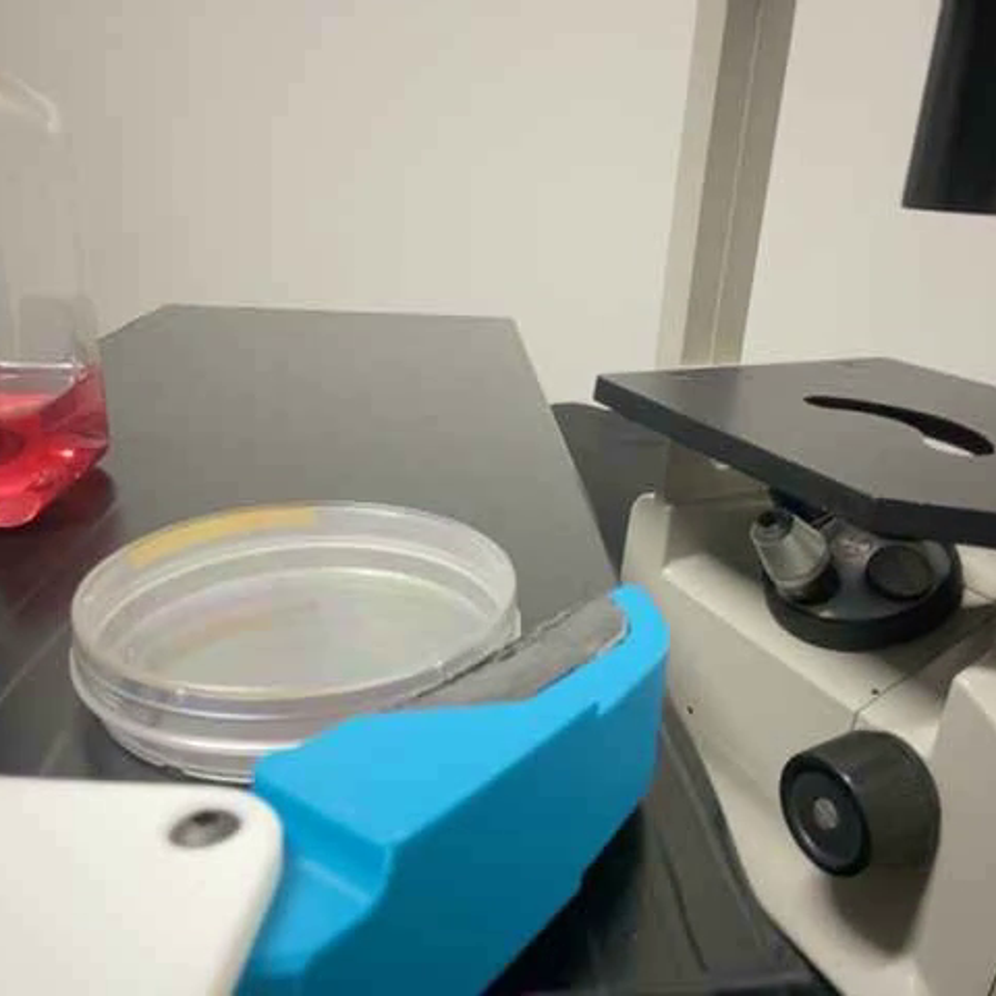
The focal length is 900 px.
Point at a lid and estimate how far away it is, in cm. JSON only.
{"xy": [250, 627], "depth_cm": 21.5}
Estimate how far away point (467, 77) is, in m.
0.987
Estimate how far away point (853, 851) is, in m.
0.288
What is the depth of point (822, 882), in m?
0.330
